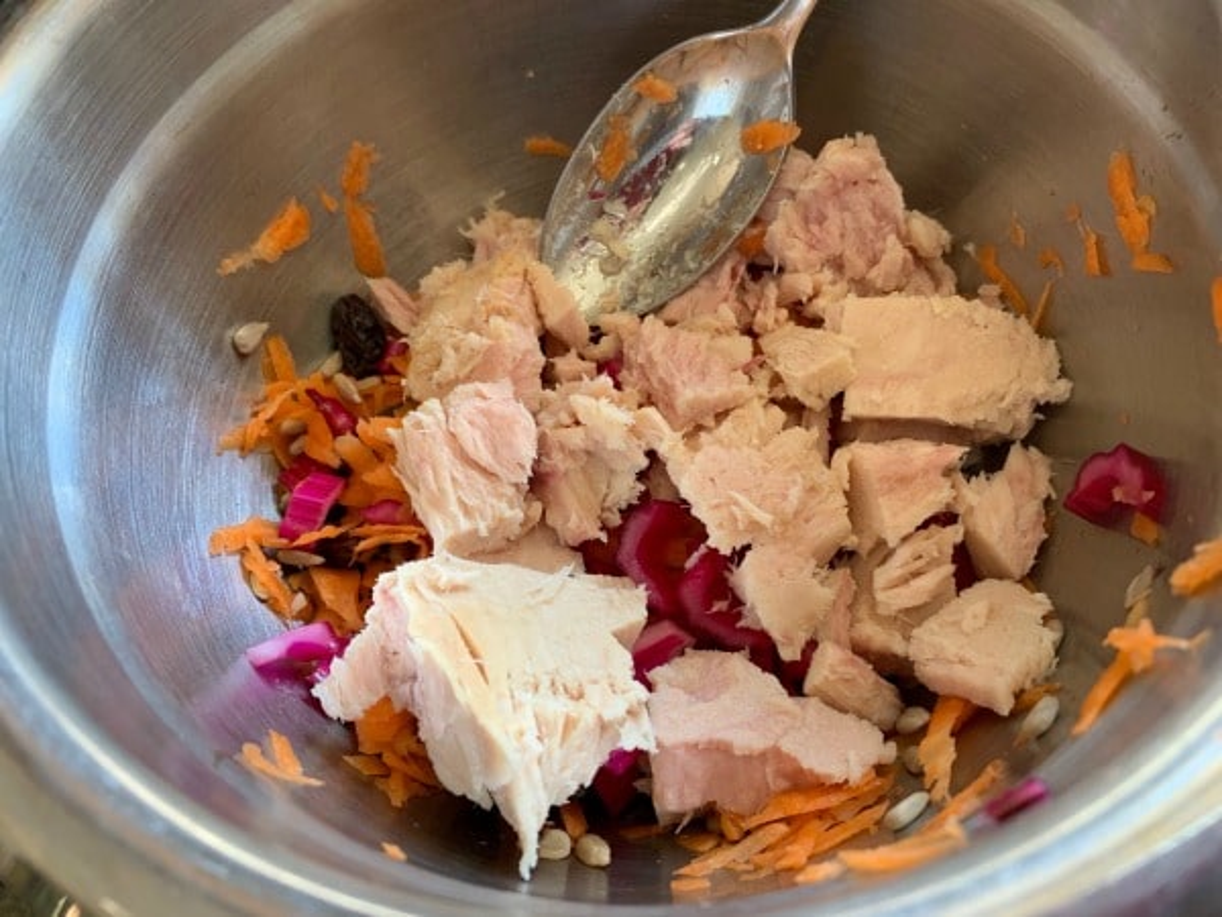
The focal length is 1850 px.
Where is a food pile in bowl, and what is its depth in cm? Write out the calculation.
Location: (685, 530)
Endpoints: (220, 530), (1214, 555)
Apparent span = √((1214 - 220)² + (555 - 530)²) = 994 px
Actual span ≈ 19.0 cm
Distance from the camera = focal length × actual span / apparent span = 1850 × 19.0 / 994 = 35.4 cm
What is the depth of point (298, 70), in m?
0.363
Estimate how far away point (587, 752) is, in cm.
32.4
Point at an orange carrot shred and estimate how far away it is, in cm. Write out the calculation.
Location: (941, 744)
Endpoints: (931, 797), (950, 695)
Apparent span = √((950 - 931)² + (797 - 695)²) = 104 px
Actual span ≈ 1.8 cm
Distance from the camera = focal length × actual span / apparent span = 1850 × 1.8 / 104 = 32.0 cm
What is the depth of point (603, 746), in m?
0.327
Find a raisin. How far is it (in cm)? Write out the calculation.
Location: (357, 335)
Endpoints: (347, 296), (367, 373)
Apparent span = √((367 - 347)² + (373 - 296)²) = 80 px
Actual span ≈ 1.7 cm
Distance from the camera = focal length × actual span / apparent span = 1850 × 1.7 / 80 = 39.3 cm
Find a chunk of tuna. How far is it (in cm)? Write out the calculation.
Location: (502, 677)
Endpoints: (367, 628), (652, 734)
Apparent span = √((652 - 367)² + (734 - 628)²) = 304 px
Actual span ≈ 5.4 cm
Distance from the camera = focal length × actual span / apparent span = 1850 × 5.4 / 304 = 32.9 cm
